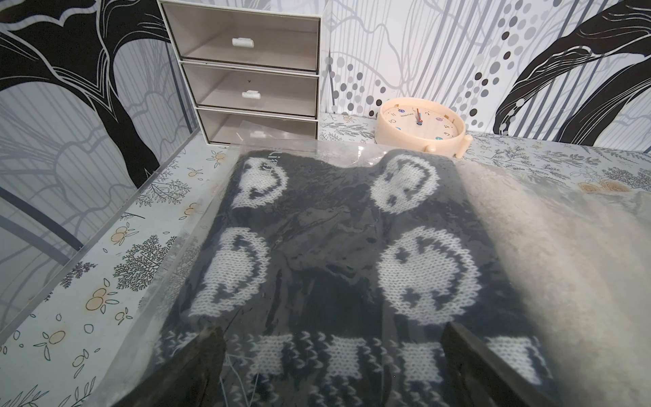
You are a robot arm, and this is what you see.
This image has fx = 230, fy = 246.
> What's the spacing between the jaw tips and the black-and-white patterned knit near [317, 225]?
It's 3.5 inches.
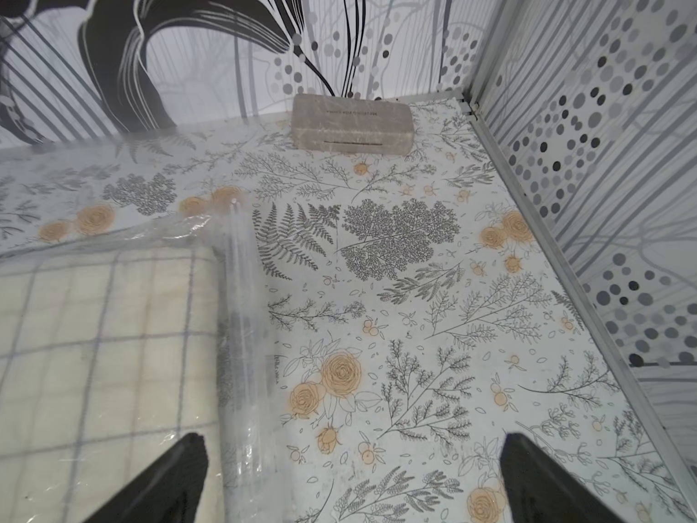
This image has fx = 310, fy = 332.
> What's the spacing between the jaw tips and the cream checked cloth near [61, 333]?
It's 11.0 inches.
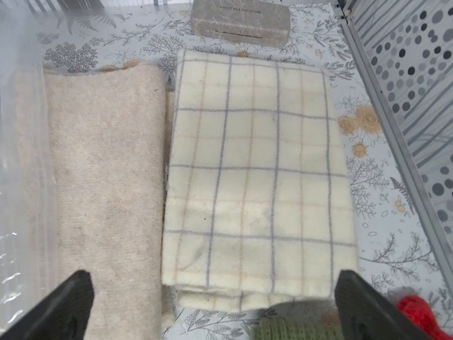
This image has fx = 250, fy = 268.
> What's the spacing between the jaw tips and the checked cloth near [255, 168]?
It's 7.8 inches.
